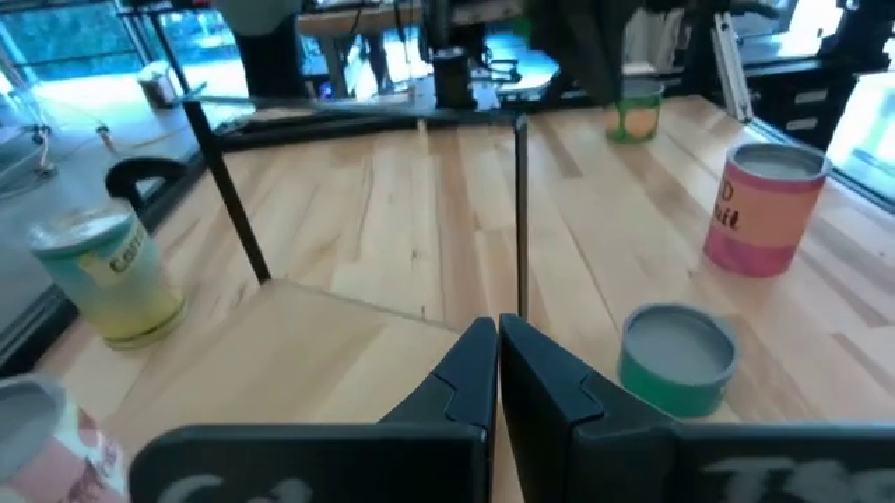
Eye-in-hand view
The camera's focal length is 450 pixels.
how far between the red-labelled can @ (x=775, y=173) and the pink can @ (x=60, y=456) About 44cm.
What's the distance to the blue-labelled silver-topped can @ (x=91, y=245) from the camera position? Approximately 31cm.
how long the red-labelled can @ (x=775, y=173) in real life Roughly 10cm.
